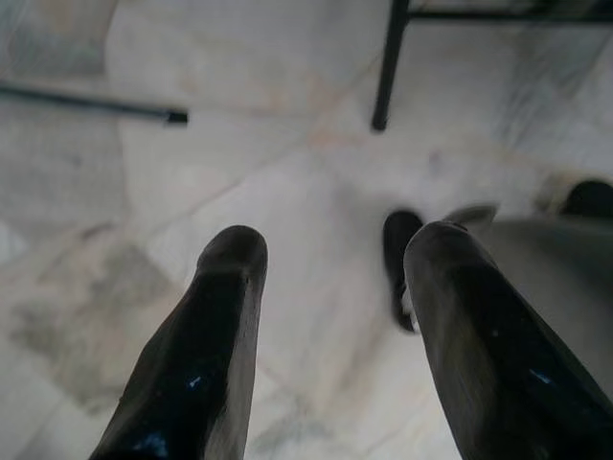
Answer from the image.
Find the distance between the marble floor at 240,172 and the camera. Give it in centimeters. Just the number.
61.1
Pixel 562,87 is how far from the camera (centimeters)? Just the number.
56.3
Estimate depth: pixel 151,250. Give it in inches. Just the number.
25.3
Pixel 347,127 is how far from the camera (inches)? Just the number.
23.2
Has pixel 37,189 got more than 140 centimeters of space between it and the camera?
No
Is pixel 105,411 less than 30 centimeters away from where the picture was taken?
No
